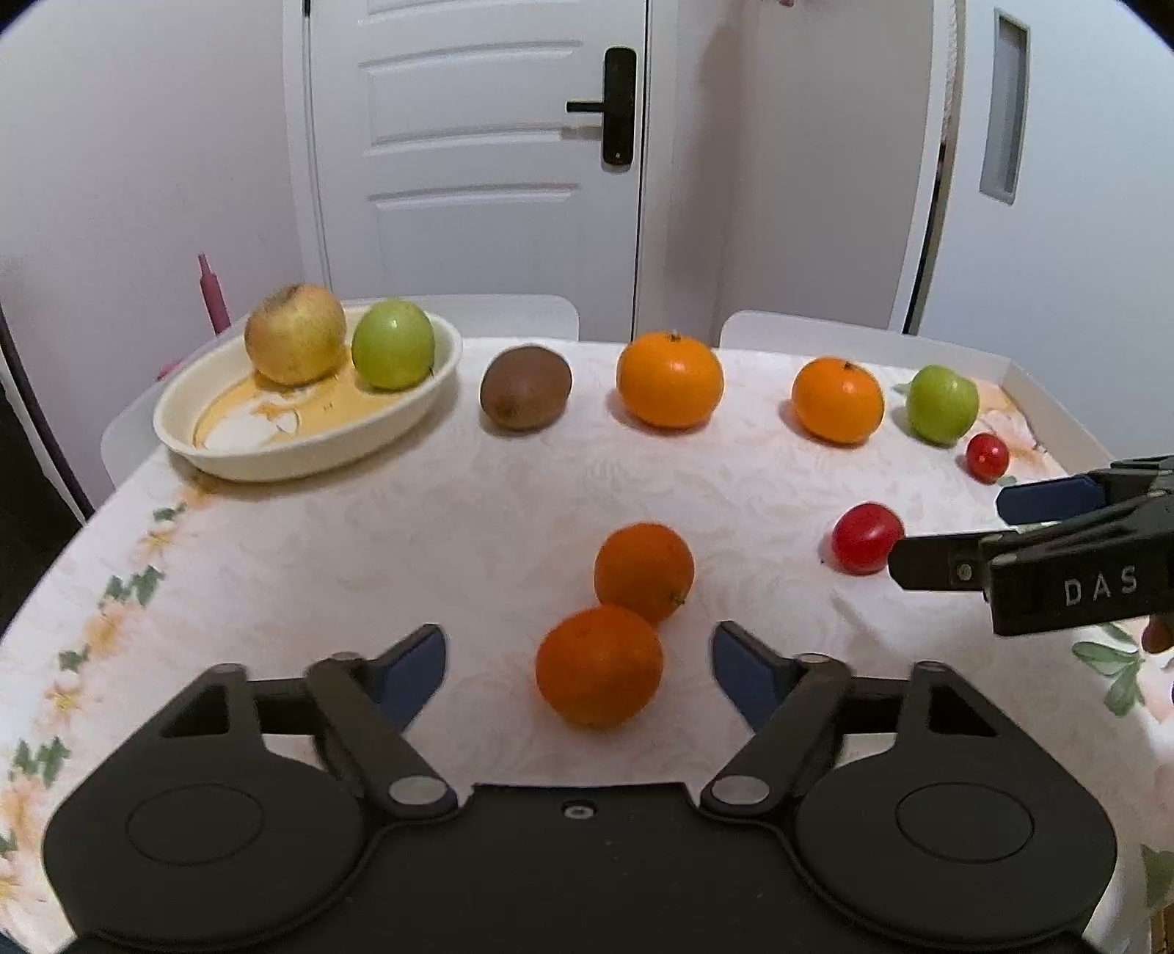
the small tomato or the floral cloth nearer to camera
=> the floral cloth
Of the two, the kiwi and the white door, which one is farther back?
=> the white door
I'm wondering how far the floral cloth @ (x=367, y=558) is from the small orange @ (x=600, y=666). Give it in m.
=> 0.131 m
Do you know how wide the kiwi is, in m?
=> 0.051 m
Work out how far the kiwi @ (x=525, y=387) is from the yellow apple @ (x=296, y=335). Give it in m.
=> 0.158 m
Give me the depth of the green apple @ (x=393, y=343). Give it in m.
=> 0.305 m
